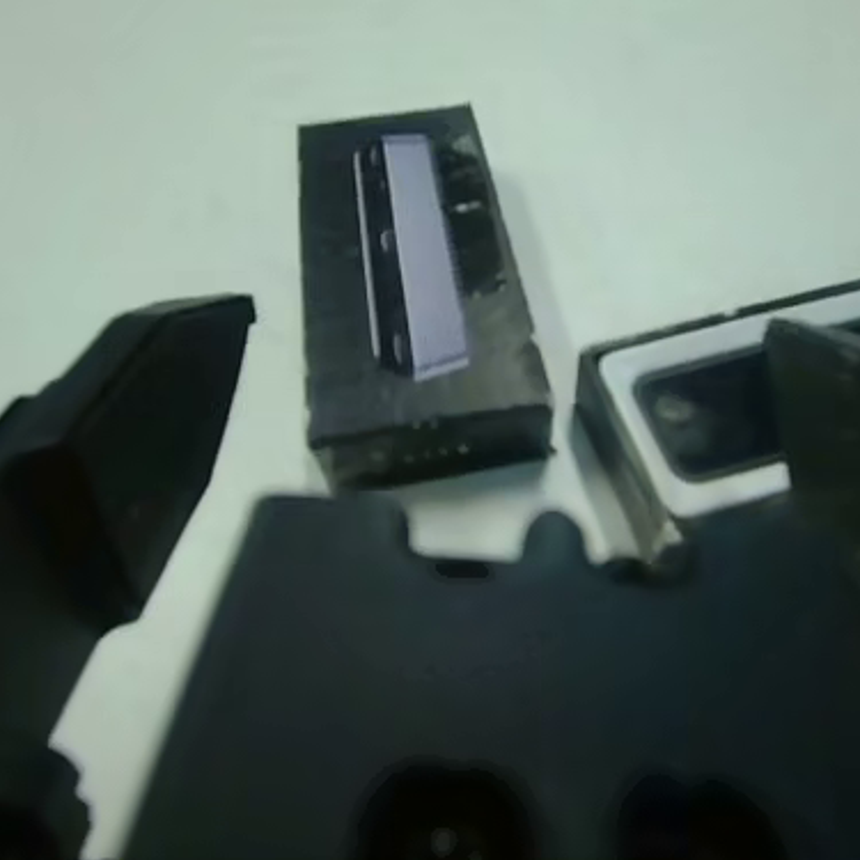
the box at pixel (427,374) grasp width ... 57 mm
